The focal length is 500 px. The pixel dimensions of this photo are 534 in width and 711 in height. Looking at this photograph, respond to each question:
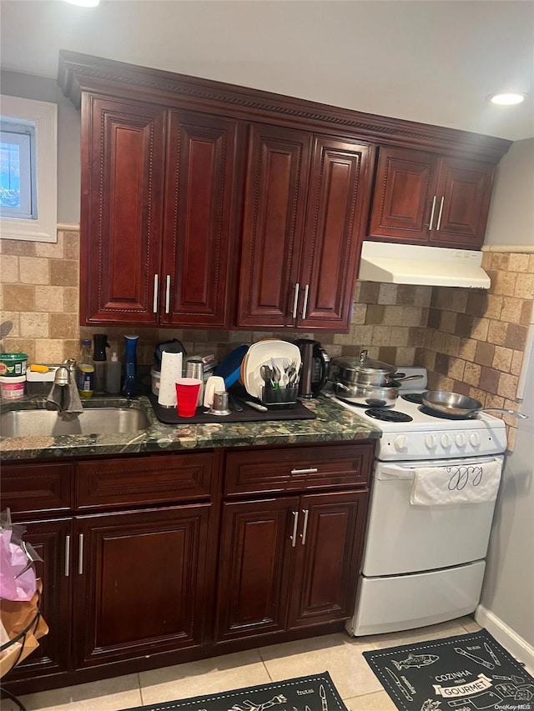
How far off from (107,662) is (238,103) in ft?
7.49

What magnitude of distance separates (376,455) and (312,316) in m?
0.70

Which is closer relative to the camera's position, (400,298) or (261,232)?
(261,232)

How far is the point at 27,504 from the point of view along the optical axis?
1.76 metres

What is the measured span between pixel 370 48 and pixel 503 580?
2.36 metres

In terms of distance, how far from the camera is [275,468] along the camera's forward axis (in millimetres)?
2068

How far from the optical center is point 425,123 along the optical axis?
2260 mm

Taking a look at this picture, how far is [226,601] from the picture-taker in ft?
6.94

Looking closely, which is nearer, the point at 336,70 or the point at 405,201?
the point at 336,70

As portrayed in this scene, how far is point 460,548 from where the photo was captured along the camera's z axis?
7.88 feet

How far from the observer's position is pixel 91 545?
186 cm

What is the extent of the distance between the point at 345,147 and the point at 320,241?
0.42 m

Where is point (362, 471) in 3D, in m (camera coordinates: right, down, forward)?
(0.42, 0.51, 2.21)

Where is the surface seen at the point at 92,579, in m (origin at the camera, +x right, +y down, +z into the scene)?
(-0.66, 0.84, 1.89)

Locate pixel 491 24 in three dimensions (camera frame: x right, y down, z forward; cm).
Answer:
(61, -90, 136)

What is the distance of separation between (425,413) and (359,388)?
34cm

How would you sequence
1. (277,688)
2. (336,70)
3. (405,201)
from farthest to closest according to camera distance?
(405,201), (277,688), (336,70)

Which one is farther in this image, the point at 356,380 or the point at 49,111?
the point at 356,380

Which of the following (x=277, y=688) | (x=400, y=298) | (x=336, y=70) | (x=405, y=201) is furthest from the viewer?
(x=400, y=298)

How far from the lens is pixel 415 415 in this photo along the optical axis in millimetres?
2406

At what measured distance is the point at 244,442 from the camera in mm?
1963

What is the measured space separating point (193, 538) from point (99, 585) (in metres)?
0.38

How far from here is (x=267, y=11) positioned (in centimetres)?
137
